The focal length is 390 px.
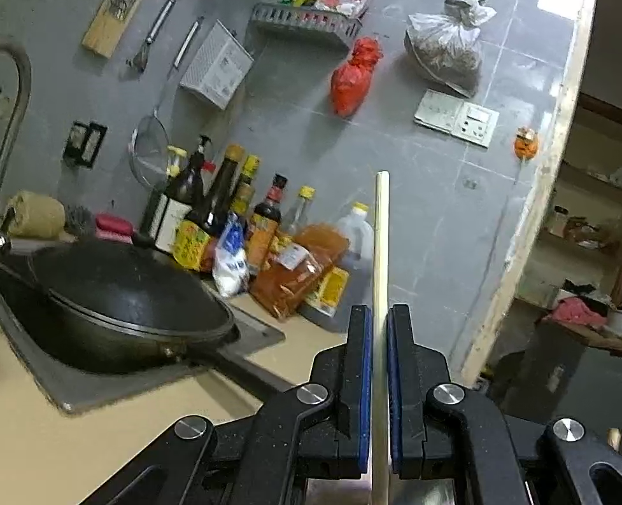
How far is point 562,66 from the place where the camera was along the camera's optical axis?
67.3cm

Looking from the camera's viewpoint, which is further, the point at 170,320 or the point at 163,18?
the point at 163,18

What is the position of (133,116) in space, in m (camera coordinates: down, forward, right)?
(-0.257, 0.689, -0.363)

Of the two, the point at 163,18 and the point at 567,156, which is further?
the point at 567,156

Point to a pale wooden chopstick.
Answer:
(381, 247)

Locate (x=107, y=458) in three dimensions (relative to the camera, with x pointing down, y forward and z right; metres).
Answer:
(0.150, 0.227, -0.153)

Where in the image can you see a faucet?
[23, 86]

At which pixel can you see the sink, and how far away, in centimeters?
(74, 393), 27.0 centimeters

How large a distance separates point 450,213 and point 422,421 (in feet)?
2.44

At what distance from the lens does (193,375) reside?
402 millimetres

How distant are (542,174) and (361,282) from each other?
445 mm

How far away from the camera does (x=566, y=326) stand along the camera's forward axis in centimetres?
115.2

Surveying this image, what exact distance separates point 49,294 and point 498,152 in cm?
81.7

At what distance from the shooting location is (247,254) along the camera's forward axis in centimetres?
84.5

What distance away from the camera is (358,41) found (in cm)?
79.0

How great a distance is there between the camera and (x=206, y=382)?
400mm

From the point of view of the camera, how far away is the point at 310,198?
2.795ft

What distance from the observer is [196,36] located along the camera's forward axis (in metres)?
0.73

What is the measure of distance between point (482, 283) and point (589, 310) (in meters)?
1.21

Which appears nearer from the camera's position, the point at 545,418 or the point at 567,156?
the point at 545,418

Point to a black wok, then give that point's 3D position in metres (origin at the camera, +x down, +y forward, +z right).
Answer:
(118,297), at (0.055, 0.409, -0.222)
